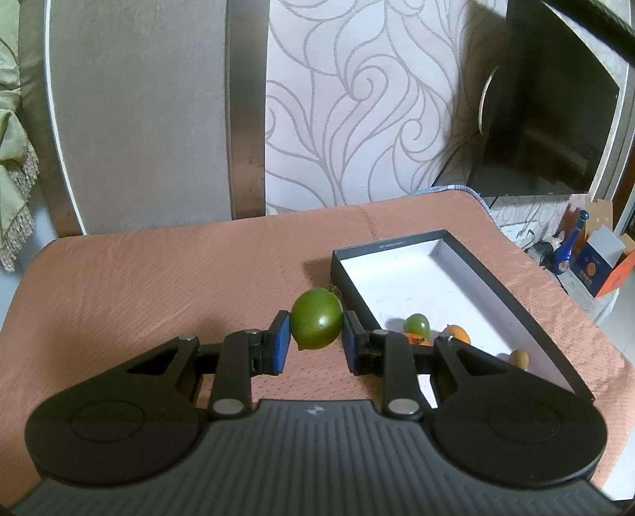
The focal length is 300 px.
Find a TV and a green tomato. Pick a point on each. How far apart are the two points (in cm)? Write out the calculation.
TV: at (547, 119), depth: about 54.3 cm
Green tomato: at (317, 324), depth: about 14.3 cm
Offset in the image plane: about 71.4 cm
Depth offset = 54.3 - 14.3 = 40.0 cm
Total distance = sqrt(offset in the image plane^2 + depth offset^2) = sqrt(71.4^2 + 40.0^2) = 81.8 cm
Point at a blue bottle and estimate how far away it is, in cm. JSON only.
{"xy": [567, 248], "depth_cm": 93.1}
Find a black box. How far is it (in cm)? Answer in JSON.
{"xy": [521, 315], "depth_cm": 27.1}
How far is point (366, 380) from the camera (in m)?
0.246
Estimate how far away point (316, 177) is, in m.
0.559
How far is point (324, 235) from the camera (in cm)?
41.9
